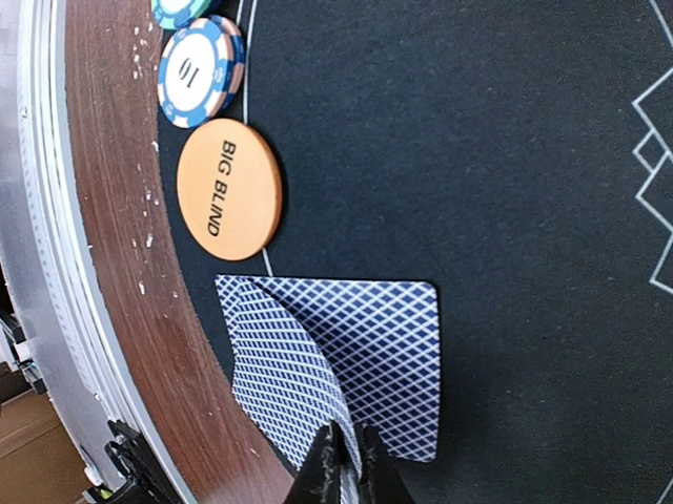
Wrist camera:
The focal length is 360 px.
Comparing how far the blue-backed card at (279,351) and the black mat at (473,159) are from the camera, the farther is the blue-backed card.
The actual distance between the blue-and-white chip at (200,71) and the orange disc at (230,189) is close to four centimetres.
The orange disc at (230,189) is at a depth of eleven centimetres.
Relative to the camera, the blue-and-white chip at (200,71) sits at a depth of ten centimetres.
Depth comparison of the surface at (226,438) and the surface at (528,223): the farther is the surface at (226,438).
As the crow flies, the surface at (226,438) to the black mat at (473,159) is eighteen centimetres.
